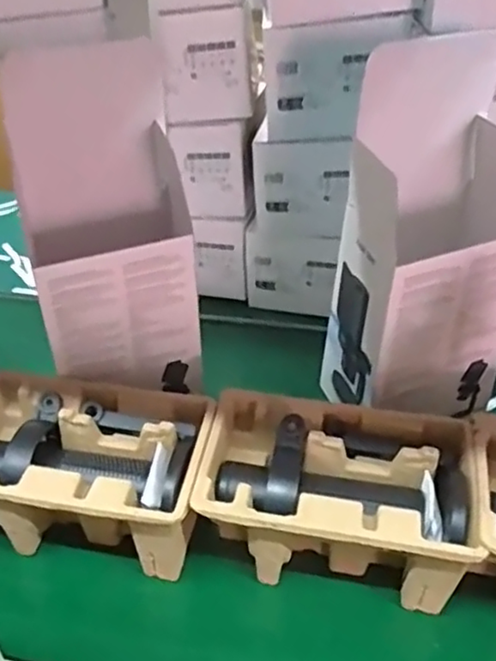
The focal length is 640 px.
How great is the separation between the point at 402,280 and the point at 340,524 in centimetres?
21.5

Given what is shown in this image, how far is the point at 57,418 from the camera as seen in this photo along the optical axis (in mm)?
571

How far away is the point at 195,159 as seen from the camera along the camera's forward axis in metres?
0.793

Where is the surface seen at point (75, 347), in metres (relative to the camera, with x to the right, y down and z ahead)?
(-0.167, 0.017, 0.606)

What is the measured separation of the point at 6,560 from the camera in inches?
22.13

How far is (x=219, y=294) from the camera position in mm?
867

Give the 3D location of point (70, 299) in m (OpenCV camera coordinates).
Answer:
(-0.160, -0.028, 0.569)

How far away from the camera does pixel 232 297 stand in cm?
86.7

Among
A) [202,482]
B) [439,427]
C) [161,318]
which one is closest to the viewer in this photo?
[202,482]

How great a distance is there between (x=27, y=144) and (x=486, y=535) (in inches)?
19.98

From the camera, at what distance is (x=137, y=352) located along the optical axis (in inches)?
25.05

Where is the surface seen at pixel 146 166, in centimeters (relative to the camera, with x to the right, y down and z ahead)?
(-10.2, -16.1, 64.5)

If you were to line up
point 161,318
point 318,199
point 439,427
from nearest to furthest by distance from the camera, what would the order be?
point 439,427 < point 161,318 < point 318,199

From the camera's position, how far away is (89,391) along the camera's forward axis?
23.56 inches

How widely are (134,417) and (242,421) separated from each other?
103mm

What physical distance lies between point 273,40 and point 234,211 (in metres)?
0.209

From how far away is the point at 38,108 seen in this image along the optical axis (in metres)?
0.577

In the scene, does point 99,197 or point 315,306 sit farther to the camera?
point 315,306

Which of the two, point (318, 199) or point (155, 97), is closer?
point (155, 97)

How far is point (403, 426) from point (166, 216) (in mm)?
318

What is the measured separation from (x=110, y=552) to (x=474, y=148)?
52.6 cm

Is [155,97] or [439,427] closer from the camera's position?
[439,427]

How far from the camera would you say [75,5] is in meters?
0.718
